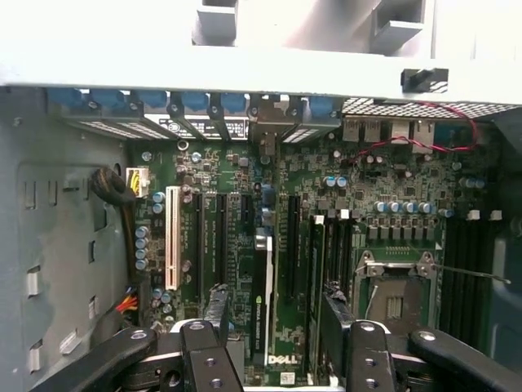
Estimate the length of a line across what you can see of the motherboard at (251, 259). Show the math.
True size: about 27.4 cm
Edge pixels: (139, 270), (447, 240)
Size in pixels = sqrt((447 - 139)^2 + (270 - 240)^2) = 309 px
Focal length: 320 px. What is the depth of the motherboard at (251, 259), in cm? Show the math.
Distance = focal length * true size / size in pixels = 320 * 27.4 / 309 = 28.4 cm
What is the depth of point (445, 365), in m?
0.08
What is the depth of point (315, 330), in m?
0.28
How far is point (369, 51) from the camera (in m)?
0.29
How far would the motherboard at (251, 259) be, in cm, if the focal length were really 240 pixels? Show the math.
Distance = focal length * true size / size in pixels = 240 * 27.4 / 309 = 21.3 cm
